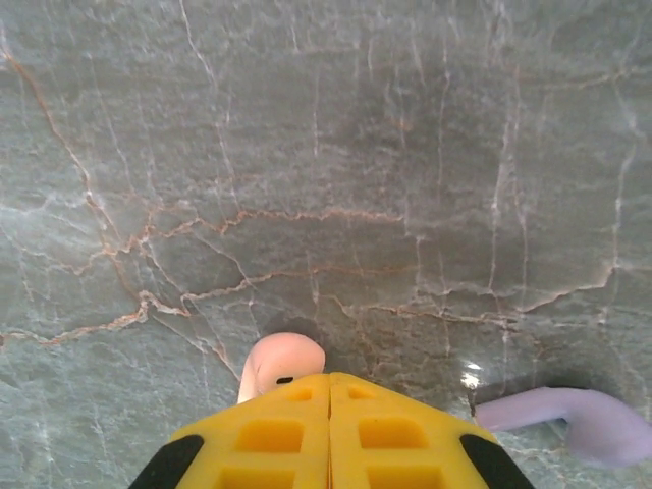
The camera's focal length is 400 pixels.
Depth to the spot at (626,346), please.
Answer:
8.1 cm
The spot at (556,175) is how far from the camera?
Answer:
7.5 cm
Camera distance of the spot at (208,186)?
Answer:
9.0 cm
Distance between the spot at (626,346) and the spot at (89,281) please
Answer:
12.8 cm
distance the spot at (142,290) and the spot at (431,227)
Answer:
7.4 cm
